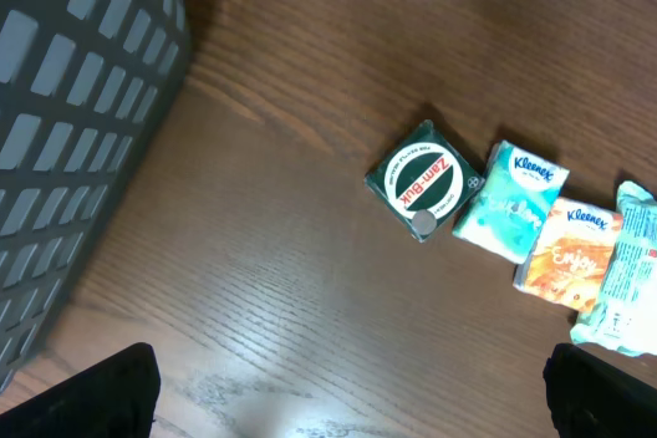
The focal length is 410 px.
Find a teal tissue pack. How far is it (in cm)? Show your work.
Pixel: (500, 223)
Edges: (488, 249), (534, 154)
Size in the image = sqrt((534 - 488)**2 + (249 - 154)**2) = 106 px
Physical size ~ 7.3 cm
Distance = focal length * physical size / size in the image = 410 * 7.3 / 106 = 28.2 cm
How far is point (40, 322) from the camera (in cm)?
29.1
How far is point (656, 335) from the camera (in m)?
0.281
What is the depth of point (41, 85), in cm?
16.6
